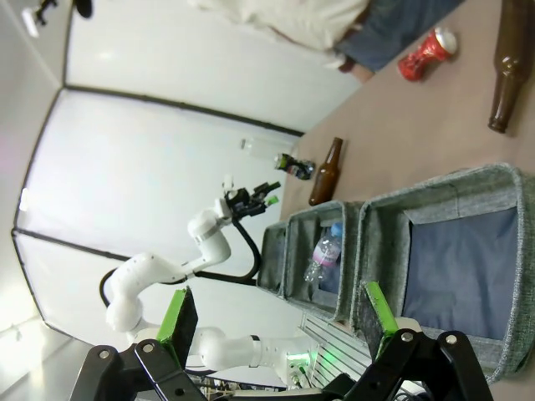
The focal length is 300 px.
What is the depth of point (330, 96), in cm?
158.8
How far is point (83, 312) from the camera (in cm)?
144.6
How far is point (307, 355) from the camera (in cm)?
93.4
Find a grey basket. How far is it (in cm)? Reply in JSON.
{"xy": [307, 225], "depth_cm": 75.5}
